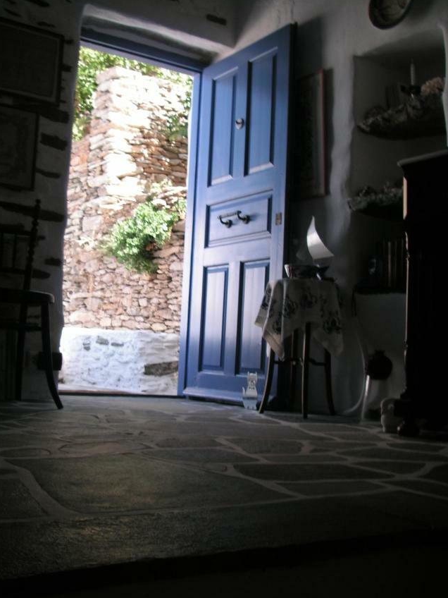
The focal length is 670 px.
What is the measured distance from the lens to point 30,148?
154 inches

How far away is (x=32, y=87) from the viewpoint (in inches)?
154

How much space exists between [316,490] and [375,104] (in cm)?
306

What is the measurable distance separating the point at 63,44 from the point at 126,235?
378 centimetres

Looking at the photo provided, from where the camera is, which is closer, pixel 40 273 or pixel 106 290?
pixel 40 273

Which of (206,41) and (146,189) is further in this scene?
(146,189)

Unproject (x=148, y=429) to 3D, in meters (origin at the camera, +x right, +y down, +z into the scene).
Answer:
(-0.28, 0.48, 2.44)

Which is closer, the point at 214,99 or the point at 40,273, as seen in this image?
the point at 40,273

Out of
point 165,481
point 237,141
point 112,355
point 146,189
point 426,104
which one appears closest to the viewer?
point 165,481

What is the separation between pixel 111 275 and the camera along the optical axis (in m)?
7.94

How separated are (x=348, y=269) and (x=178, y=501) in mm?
2730

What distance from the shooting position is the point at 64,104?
404 cm

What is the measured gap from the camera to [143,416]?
297 cm

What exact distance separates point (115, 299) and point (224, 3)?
389 centimetres

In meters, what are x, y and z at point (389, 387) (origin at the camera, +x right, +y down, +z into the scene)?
(0.84, 0.45, 3.40)

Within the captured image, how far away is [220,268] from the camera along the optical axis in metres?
4.35

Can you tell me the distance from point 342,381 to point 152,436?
69.1 inches

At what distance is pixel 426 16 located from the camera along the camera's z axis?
3438 millimetres

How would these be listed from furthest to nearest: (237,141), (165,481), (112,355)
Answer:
(112,355)
(237,141)
(165,481)

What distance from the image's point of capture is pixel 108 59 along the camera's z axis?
30.4 feet

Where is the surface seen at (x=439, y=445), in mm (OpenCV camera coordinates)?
(774, 526, 2394)

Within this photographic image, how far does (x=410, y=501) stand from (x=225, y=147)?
3496 millimetres

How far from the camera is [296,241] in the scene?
160 inches
